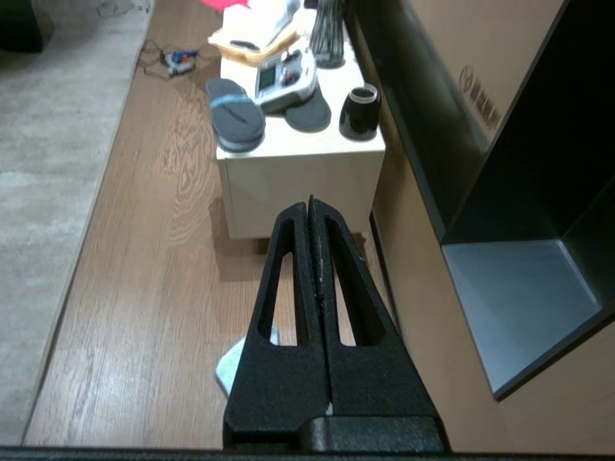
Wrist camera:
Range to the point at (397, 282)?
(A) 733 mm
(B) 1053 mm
B
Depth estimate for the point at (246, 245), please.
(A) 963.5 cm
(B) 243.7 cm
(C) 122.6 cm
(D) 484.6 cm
C
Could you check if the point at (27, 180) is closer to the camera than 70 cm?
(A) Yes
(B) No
B
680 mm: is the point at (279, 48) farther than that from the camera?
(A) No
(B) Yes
B
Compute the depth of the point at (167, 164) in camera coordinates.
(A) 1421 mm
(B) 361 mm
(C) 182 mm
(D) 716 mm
A
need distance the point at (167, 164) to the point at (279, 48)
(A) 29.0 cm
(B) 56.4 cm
B
